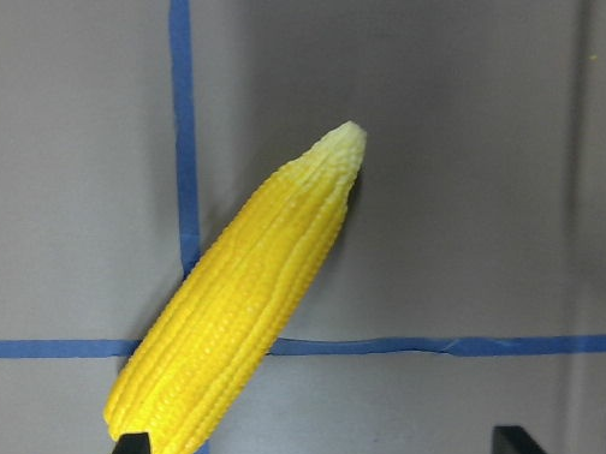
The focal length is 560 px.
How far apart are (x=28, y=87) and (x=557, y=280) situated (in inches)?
11.13

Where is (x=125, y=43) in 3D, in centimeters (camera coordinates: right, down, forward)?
(-8.4, -8.7, 26.1)

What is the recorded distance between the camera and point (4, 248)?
275 millimetres

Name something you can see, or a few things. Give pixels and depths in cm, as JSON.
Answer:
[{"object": "yellow corn", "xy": [241, 302], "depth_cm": 24.2}]

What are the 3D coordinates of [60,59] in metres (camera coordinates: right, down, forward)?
(-0.115, -0.080, 0.261)

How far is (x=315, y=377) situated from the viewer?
0.975 ft

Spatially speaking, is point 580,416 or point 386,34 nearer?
point 386,34

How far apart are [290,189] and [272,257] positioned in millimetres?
31

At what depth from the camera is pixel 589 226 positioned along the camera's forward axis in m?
0.292

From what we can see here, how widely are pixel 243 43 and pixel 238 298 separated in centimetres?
12.1

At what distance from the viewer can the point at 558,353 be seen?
30.3cm

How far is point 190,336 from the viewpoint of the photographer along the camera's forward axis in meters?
0.246

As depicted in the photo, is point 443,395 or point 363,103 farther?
point 443,395

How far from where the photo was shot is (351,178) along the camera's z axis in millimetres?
253

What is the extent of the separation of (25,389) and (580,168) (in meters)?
0.309

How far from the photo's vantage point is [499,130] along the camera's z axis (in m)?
0.280

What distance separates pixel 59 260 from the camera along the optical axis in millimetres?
278

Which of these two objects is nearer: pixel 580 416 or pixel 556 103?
pixel 556 103
